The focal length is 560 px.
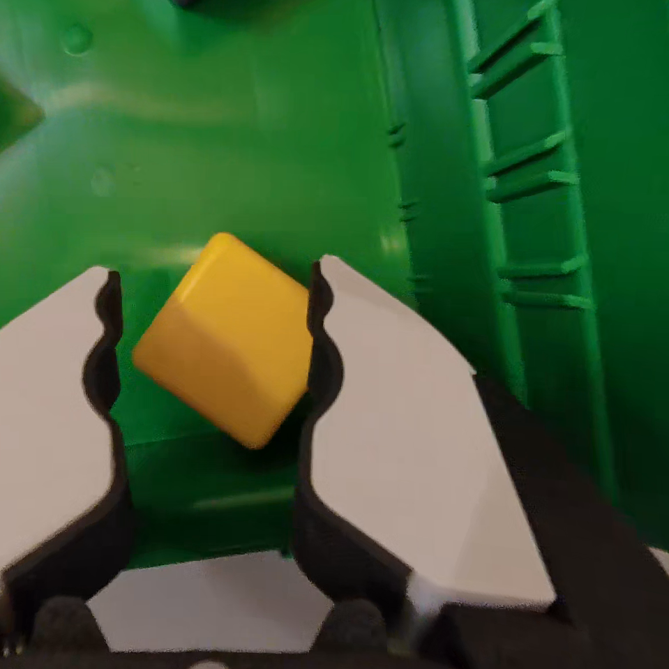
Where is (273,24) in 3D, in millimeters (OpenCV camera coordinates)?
(-21, -97, 170)

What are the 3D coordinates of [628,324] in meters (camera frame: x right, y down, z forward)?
(0.047, -0.002, 0.108)

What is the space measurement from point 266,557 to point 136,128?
14.7 cm

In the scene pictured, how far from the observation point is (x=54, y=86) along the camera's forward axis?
16.0 cm

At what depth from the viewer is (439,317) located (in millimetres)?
174

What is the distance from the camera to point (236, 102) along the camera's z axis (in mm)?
171

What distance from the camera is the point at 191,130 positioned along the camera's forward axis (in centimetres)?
16.9

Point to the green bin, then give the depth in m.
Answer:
(564, 80), 0.110 m

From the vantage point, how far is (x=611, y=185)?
0.105 meters

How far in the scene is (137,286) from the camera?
17.1 cm

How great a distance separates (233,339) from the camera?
0.136 metres

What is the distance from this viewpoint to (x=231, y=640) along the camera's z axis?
0.192m
